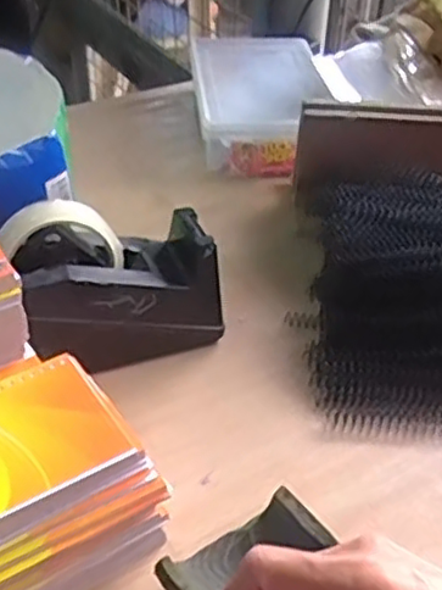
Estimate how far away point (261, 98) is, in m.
0.84
